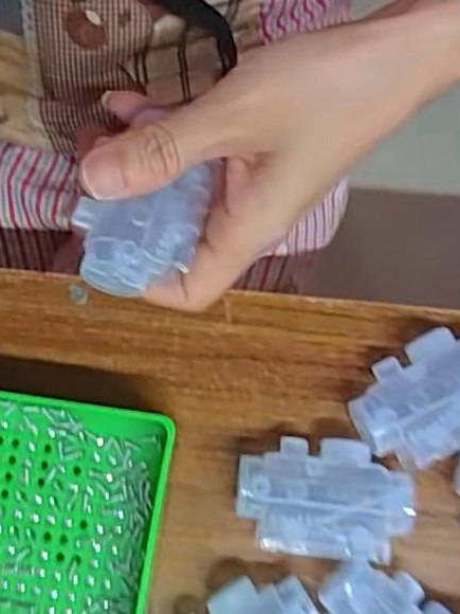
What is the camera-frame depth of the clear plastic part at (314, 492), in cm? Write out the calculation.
Edges: (236, 500), (414, 500)
True span parallel to the image plane ~ 7.4 cm
Apparent span = 414 - 236 = 178 px
Focal length ~ 670 px
Distance = focal length * true span / apparent span = 670 * 7.4 / 178 = 27.9 cm
